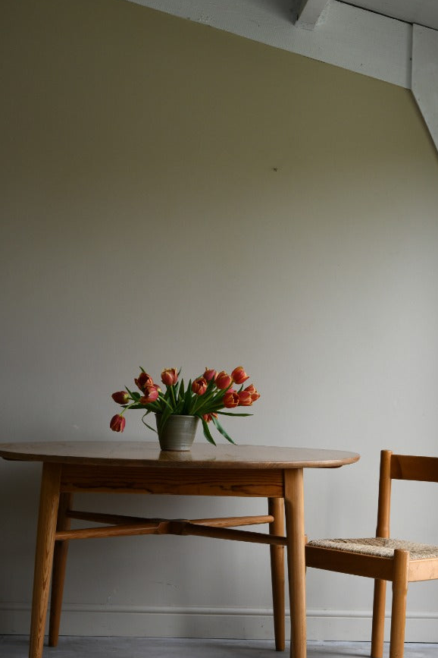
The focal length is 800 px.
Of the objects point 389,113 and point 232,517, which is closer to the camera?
point 232,517

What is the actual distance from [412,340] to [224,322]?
782 millimetres

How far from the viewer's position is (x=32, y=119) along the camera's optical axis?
10.7 ft

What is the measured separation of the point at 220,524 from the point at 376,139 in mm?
1744

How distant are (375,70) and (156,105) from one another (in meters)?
0.94

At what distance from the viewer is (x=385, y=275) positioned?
131 inches

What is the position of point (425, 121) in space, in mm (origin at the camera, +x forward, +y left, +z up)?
(3385, -868, 872)

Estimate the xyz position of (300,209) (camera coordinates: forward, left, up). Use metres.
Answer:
(3.32, -0.34, 0.49)

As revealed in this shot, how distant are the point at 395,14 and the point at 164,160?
3.82 feet

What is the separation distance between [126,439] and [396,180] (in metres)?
1.55

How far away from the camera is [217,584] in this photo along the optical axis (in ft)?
10.2

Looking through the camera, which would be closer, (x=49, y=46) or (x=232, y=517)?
(x=232, y=517)

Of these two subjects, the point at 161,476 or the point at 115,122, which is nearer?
the point at 161,476

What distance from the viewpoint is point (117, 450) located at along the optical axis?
2.45 meters

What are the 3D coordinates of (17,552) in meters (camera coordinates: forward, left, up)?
(3.06, 0.78, -0.86)

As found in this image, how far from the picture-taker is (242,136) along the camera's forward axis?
3.34m

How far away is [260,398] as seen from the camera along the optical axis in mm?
3216

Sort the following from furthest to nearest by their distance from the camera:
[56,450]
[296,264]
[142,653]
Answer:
1. [296,264]
2. [142,653]
3. [56,450]

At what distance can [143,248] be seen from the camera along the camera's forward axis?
325 cm

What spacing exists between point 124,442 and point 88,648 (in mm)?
751

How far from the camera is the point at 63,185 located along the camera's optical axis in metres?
3.25

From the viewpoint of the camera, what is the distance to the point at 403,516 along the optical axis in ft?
10.5

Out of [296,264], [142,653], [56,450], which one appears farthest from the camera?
[296,264]
